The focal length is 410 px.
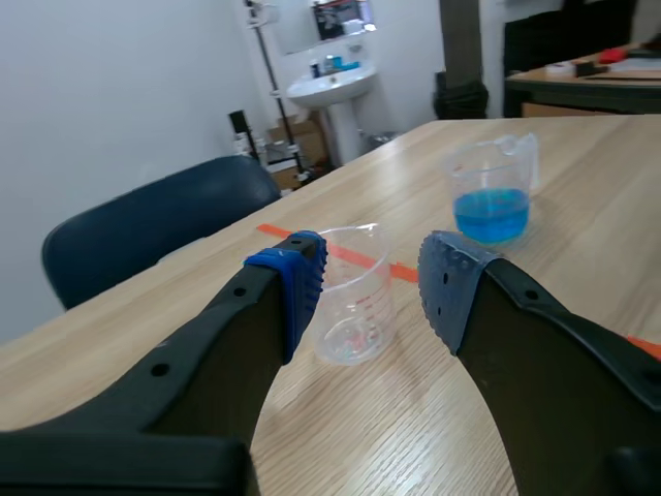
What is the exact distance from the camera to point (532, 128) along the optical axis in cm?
74.2

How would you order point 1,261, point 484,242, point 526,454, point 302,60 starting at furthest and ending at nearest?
point 302,60 > point 1,261 > point 484,242 > point 526,454

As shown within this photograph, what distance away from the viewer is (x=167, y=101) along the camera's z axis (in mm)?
1927

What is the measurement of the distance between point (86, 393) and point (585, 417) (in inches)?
16.69

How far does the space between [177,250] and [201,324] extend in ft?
2.394

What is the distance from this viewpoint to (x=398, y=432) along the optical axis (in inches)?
10.32

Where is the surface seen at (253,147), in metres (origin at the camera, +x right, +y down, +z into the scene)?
(-0.399, -0.536, 2.010)

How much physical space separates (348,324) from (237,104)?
2.208 meters

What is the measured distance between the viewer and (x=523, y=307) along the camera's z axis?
0.314ft

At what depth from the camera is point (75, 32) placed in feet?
5.252

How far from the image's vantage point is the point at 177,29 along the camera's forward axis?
1.893 meters

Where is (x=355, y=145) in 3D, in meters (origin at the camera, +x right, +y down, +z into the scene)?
(0.136, -0.690, 2.544)

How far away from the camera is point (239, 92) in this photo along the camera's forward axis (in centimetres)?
223.3

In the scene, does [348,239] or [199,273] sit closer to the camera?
[348,239]

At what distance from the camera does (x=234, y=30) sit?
2138mm

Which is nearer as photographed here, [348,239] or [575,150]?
[348,239]

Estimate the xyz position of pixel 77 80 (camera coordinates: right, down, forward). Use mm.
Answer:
(-1041, -713, 1633)

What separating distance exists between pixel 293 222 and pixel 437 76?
2.168 m

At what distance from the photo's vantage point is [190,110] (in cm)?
202.3

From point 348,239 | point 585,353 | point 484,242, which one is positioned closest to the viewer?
point 585,353

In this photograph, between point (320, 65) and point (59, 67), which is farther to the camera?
point (320, 65)

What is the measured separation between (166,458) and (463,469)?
226 mm

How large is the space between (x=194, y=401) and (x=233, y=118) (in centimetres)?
200.0
